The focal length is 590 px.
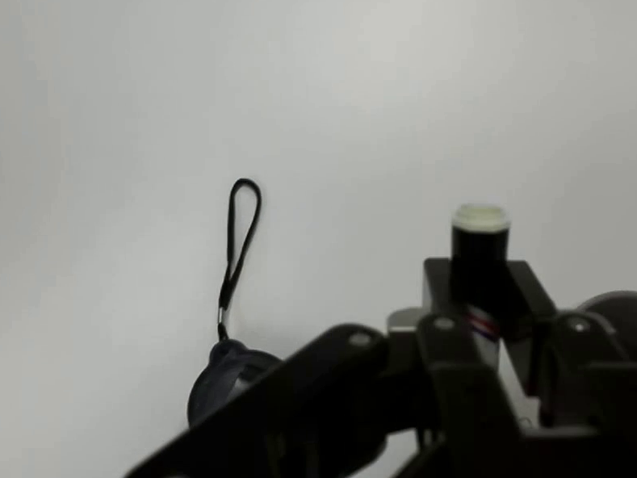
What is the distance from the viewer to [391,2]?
431mm

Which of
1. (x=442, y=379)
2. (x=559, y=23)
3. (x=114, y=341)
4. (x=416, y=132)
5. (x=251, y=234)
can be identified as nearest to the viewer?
(x=442, y=379)

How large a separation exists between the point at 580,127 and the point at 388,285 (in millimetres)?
191

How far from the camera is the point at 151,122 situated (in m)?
0.385

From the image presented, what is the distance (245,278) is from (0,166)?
15.8cm

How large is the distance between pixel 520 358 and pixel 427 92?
0.992 ft

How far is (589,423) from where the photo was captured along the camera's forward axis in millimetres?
99

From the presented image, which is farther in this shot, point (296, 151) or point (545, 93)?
point (545, 93)

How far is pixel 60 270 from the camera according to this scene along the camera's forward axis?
1.161 feet

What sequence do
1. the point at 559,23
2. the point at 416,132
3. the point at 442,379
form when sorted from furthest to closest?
the point at 559,23 > the point at 416,132 > the point at 442,379

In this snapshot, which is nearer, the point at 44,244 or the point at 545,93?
the point at 44,244

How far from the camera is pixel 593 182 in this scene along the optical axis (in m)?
0.408

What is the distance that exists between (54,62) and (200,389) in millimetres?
228

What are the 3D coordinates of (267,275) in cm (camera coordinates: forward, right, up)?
(36.4, -3.0, -2.2)

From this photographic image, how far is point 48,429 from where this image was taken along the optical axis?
1.083 ft

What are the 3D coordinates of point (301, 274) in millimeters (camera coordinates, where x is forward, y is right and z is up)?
(367, -10, -22)

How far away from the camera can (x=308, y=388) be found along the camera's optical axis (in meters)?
0.105

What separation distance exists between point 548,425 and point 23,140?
350 millimetres

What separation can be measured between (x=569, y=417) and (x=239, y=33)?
361 mm

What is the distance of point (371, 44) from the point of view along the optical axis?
41.9 centimetres

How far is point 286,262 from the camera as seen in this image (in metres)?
0.368

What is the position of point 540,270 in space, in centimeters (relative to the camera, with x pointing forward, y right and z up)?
(38.4, 14.8, -2.1)

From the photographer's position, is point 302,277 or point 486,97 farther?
point 486,97
